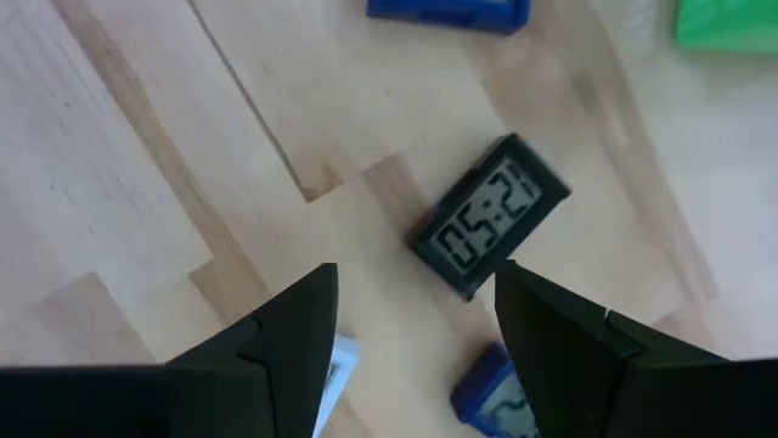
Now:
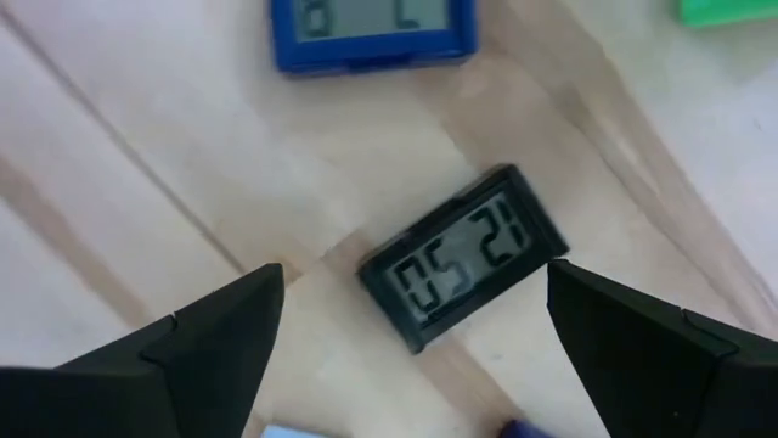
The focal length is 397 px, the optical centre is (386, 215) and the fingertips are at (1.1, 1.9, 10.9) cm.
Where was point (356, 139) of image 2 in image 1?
[412, 78]
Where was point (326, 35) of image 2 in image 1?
out of view
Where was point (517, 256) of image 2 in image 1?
[531, 205]
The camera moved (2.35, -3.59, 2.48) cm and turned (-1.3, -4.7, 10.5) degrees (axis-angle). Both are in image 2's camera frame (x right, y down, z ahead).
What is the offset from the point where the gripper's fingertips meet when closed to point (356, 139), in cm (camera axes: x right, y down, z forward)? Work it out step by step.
In image 1: (412, 78)
Lens distortion: small
Without the rotation = (412, 78) rotated by (1.3, 4.7, -10.5) degrees = (418, 62)
Disparity in y = 62 - 139 = -77 px
Pixels from centre = 62 - 215 = -153 px
Depth = (focal length × move down - pixels from centre × move ahead) / disparity = (397 × (-3.59) - (-153) × 2.48) / (-77) = (-1425.23 - (-379.44)) / (-77) = -1045.79 / (-77) = 13.6 cm
Right of the camera = (x - centre x) × depth / focal length = (356 - 386) × 13.6 / 397 = -1.0 cm
Down from the camera = (y - centre y) × depth / focal length = (139 - 215) × 13.6 / 397 = -2.6 cm
Offset = (right, down, depth) - fingertips = (-1.0, -2.6, 13.6) - (1.1, 1.9, 10.9) = (-2.1, -4.5, 2.7) cm
If I closed now, would that point be between the fingertips? no
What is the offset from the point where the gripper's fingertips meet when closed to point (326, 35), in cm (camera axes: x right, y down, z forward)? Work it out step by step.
In image 1: out of view, so can't triangulate
Depth ≈ 12.1 cm
Right of the camera = (x - centre x) × depth / focal length = (326 - 386) × 12.1 / 397 = -1.8 cm
Down from the camera = (y - centre y) × depth / focal length = (35 - 215) × 12.1 / 397 = -5.5 cm
Offset = (right, down, depth) - fingertips = (-1.8, -5.5, 12.1) - (1.1, 1.9, 10.9) = (-2.9, -7.4, 1.2) cm
If I closed now, would that point be between the fingertips? no
